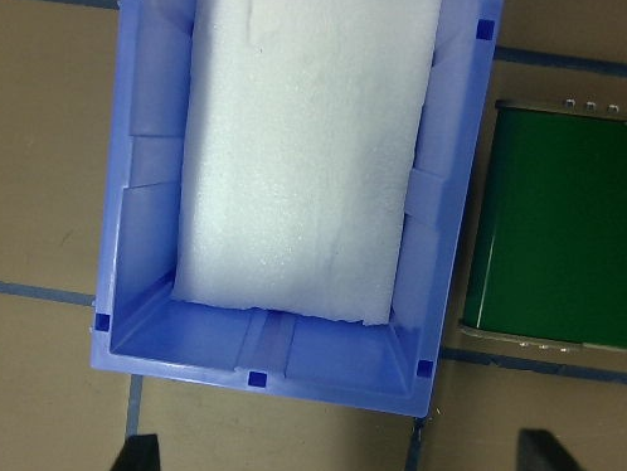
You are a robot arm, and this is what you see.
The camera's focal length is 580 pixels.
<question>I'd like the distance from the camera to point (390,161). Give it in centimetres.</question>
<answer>About 43 centimetres.</answer>
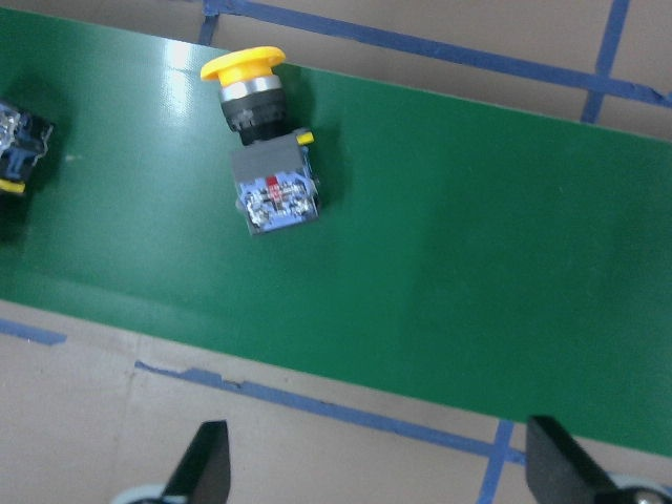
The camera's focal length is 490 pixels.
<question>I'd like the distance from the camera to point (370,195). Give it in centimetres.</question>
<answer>About 24 centimetres.</answer>
